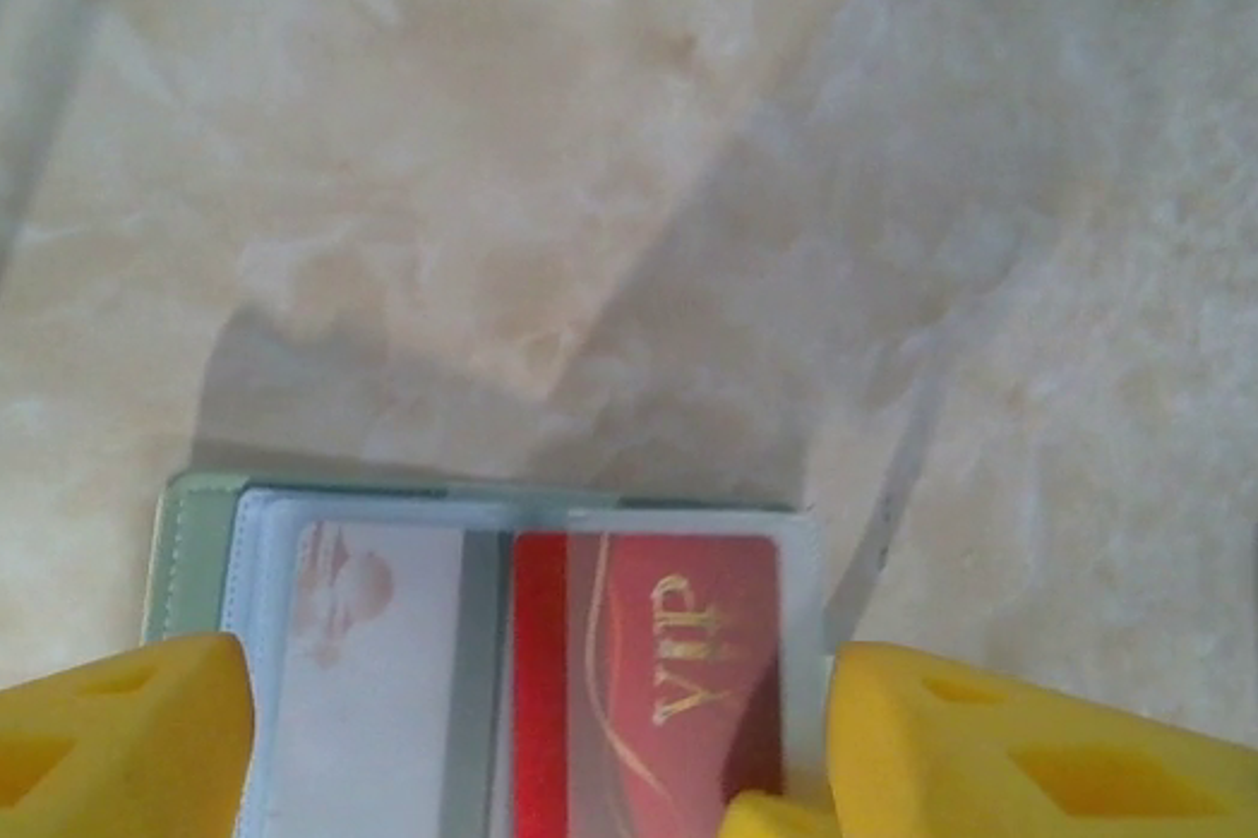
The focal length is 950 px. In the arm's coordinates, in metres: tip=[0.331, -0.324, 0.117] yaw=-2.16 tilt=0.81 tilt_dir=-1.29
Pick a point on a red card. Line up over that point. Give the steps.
Red card: pixel (647, 632)
Going straight down, the gripper lands at: (250, 586)
Error right in the picture ≈ 0.078 m
Error up in the picture ≈ -0.013 m
Picture right, in the arm's axes = (cos(yaw), sin(yaw)) = (cos(-2.16), sin(-2.16)) = (-0.556, -0.831)
Picture up, in the arm's axes = (-sin(yaw), cos(yaw)) = (0.831, -0.556)
Move = error right × picture right + error up × picture up = 0.078 × (-0.556, -0.831) + (-0.013) × (0.831, -0.556) = (-0.054, -0.058) m
New position = tip + move = (0.331, -0.324) + (-0.054, -0.058) = (0.277, -0.382) m
Length of the move = √((-0.054)² + (-0.058)²) = 0.079 m
Already lined up (within 0.02 m)? 0.079 ≥ 0.02, so no
